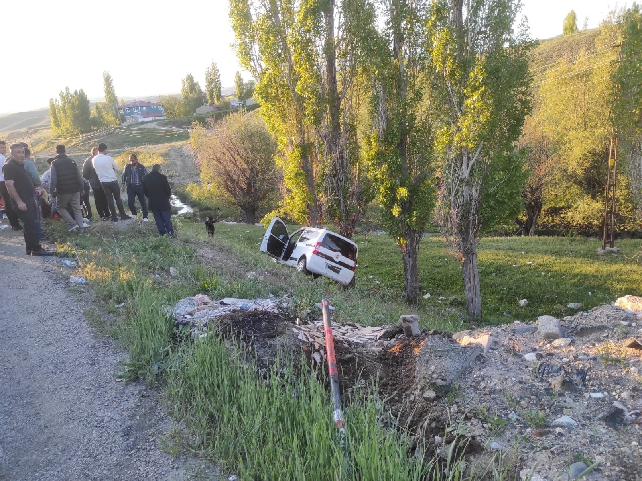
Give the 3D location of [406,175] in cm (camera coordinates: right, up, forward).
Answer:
(257, 195, 1259)

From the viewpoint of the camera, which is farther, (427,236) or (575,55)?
(575,55)

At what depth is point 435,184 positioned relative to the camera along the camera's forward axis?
12.8 m

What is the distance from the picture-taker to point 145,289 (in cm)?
639

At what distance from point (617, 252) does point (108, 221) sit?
69.2ft

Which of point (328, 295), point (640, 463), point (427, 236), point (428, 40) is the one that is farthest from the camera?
point (427, 236)

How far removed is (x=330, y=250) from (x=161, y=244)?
4.89m

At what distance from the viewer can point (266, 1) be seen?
45.6ft

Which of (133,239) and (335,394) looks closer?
(335,394)

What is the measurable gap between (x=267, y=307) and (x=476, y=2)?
33.2 feet

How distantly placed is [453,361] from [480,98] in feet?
28.0

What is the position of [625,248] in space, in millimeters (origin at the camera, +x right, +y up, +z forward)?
(14727, -388, 20234)

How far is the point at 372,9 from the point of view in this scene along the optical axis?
12.5 m

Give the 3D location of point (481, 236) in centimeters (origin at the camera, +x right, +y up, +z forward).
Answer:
(474, 13, 1238)

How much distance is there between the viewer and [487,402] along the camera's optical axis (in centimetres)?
404

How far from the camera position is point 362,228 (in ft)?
93.9

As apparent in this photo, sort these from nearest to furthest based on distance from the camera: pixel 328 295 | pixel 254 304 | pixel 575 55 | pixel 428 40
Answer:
pixel 254 304, pixel 328 295, pixel 428 40, pixel 575 55

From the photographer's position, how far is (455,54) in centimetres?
1143

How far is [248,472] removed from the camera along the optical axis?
10.4 ft

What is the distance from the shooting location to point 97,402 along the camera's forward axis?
14.4 ft

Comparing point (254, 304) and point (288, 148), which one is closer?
point (254, 304)

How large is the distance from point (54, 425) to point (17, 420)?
15.9 inches

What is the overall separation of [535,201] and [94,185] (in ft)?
86.4
